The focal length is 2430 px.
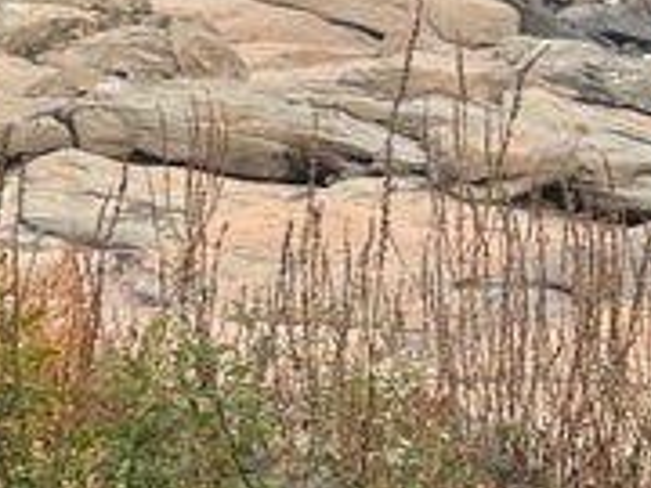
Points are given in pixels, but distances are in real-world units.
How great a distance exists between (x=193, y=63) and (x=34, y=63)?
1.54 metres

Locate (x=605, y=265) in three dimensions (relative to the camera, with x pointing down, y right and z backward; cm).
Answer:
(5, 61, -537)

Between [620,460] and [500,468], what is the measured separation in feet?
2.06

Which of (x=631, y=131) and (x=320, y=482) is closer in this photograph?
(x=320, y=482)

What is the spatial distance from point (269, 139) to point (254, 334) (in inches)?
464

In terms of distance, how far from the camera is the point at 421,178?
17.2m

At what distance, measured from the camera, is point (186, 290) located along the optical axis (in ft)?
17.6

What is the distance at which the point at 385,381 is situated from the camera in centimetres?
545

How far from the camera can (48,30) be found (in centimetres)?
2178

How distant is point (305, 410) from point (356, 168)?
12.3m

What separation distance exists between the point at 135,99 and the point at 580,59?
283 inches

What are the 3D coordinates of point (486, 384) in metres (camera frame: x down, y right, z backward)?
(0.31, 0.35, -5.42)

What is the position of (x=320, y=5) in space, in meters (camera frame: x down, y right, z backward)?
(-2.55, -0.06, -25.98)

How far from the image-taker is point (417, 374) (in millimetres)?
5493

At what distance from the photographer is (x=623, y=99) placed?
22.5 metres

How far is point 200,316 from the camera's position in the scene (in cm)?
496

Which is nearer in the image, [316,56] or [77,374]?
[77,374]

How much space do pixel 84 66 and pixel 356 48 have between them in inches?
186

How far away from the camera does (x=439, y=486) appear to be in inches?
194

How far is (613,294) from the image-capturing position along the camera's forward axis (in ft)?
17.3

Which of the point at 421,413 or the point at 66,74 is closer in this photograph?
the point at 421,413

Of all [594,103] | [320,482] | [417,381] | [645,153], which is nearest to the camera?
[320,482]

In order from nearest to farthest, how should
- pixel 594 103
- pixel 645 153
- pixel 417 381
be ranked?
pixel 417 381 < pixel 645 153 < pixel 594 103
